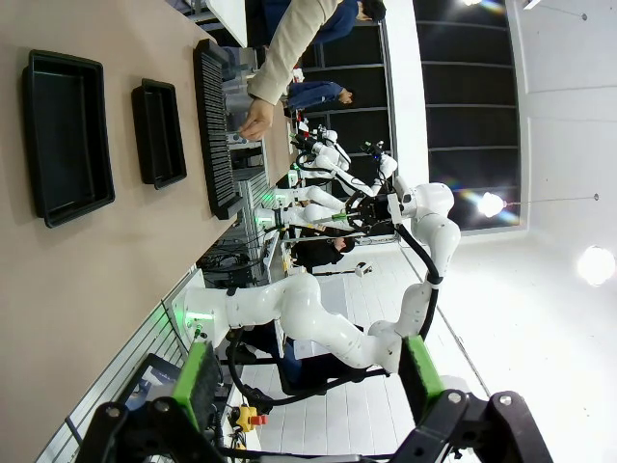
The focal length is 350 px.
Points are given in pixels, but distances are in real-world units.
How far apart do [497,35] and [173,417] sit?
22.091 feet

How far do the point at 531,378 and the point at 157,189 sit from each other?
350.9 cm

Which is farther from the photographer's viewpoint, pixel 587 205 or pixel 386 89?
pixel 386 89

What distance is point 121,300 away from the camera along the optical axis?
0.454m

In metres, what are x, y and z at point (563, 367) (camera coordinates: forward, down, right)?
(2.632, 1.305, 2.539)

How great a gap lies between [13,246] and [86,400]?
37.0cm

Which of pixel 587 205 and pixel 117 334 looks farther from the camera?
pixel 587 205

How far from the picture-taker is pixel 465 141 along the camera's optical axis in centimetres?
538.3

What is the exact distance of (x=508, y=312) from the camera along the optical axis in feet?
12.148

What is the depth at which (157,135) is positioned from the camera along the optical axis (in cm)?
59.5

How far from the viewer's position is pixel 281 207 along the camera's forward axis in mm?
2268

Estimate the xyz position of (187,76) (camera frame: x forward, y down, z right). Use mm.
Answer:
(739, -382, -291)

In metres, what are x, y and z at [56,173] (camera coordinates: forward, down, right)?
(0.324, -0.073, -0.292)

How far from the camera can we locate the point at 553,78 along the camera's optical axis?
13.181 feet

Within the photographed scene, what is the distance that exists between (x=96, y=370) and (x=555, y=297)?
4.845 m

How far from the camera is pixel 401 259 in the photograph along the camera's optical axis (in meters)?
5.147

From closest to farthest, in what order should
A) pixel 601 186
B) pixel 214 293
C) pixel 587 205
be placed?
pixel 214 293 → pixel 601 186 → pixel 587 205

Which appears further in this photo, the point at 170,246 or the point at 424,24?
the point at 424,24

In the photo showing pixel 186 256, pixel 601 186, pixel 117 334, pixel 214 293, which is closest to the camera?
pixel 117 334

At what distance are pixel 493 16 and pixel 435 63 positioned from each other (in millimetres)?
1547

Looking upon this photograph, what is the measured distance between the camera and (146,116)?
1.653 ft

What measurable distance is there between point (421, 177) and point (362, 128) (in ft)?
4.237

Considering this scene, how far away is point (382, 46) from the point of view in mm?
5065
